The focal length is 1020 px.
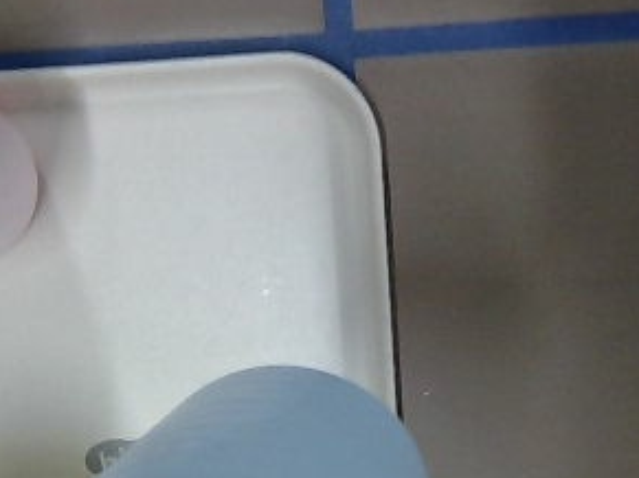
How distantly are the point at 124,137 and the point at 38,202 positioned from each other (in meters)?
0.040

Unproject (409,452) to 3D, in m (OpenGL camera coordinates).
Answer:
(0.017, -0.041, -0.192)

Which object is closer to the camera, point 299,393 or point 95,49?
point 299,393

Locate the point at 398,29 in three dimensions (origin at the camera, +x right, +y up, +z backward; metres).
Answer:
(0.028, 0.074, -0.369)

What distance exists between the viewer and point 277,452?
156 millimetres

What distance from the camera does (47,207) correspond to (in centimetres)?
38.0

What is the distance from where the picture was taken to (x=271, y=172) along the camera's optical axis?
373mm

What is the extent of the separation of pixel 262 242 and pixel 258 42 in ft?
0.233

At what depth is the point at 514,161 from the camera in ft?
1.205

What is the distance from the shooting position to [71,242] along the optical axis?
38.0 centimetres

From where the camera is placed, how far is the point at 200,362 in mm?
379

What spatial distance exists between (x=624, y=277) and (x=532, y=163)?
5.4cm

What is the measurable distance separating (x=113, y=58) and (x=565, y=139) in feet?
0.540

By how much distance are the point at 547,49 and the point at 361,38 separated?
0.066m

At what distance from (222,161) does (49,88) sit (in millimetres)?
66

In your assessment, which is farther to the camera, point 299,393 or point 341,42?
point 341,42

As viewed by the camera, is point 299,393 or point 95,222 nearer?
point 299,393

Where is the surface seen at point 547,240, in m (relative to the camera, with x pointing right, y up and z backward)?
(0.083, 0.000, -0.368)

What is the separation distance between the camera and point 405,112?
1.213ft

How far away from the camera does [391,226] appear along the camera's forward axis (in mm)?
372

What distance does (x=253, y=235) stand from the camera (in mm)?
375
